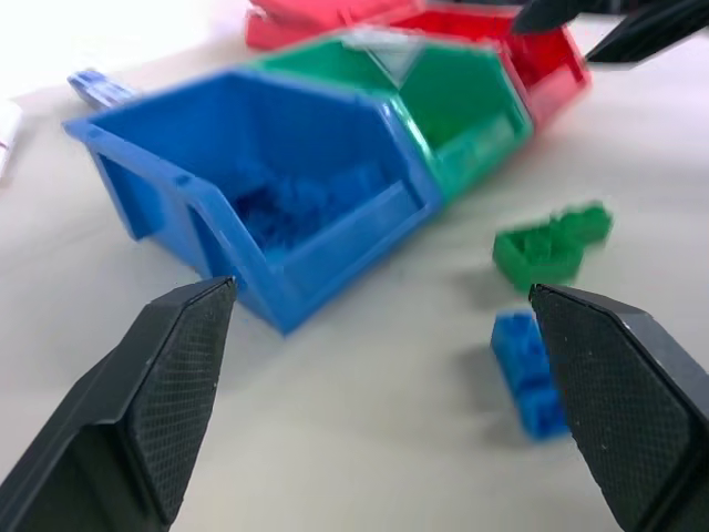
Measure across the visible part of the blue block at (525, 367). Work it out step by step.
Physical size ~ 5.3 cm
Opposite edges: (507, 313), (550, 436)
Size in the image = sqrt((550 - 507)**2 + (436 - 313)**2) = 130 px
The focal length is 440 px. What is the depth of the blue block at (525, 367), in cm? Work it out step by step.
Depth = focal length * physical size / size in the image = 440 * 5.3 / 130 = 17.9 cm
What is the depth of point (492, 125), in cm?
28.8
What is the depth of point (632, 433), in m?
0.07
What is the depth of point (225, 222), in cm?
17.9
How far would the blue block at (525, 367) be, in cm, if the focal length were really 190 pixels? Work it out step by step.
Depth = focal length * physical size / size in the image = 190 * 5.3 / 130 = 7.7 cm
